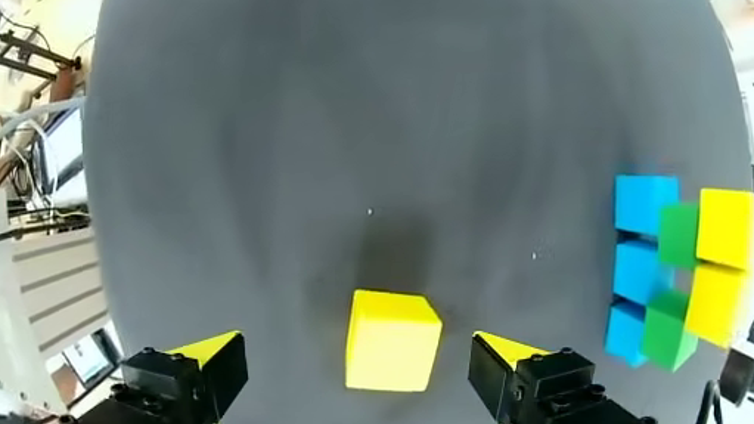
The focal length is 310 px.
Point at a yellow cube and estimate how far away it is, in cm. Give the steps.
Position in the image: (394, 334)
Endpoints: (348, 338), (437, 346)
Apparent span = √((437 - 348)² + (346 - 338)²) = 89 px
Actual span ≈ 3.0 cm
Distance = focal length · actual span / apparent span = 310 · 3.0 / 89 = 10.4 cm
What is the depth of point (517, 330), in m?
0.137
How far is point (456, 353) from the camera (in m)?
0.136
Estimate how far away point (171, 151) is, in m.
0.118
